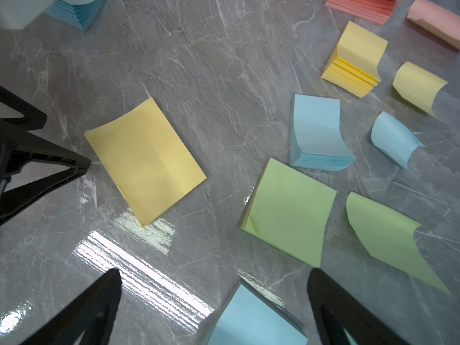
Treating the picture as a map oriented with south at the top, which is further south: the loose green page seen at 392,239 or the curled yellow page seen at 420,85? the curled yellow page
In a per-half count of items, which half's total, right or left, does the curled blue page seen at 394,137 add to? right
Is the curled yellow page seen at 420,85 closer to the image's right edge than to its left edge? yes
